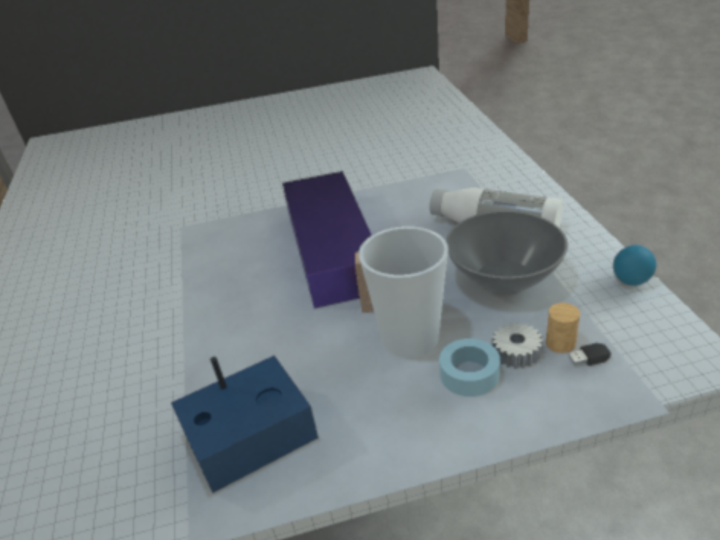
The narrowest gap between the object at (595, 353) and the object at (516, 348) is 23 millimetres.
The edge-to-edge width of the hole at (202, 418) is 14 millimetres.
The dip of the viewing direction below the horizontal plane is 36°.
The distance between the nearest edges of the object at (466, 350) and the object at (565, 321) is 52 millimetres.
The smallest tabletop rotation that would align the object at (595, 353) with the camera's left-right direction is 11°.
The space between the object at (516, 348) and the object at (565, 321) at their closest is 6 millimetres.
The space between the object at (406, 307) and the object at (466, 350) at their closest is 18 millimetres.
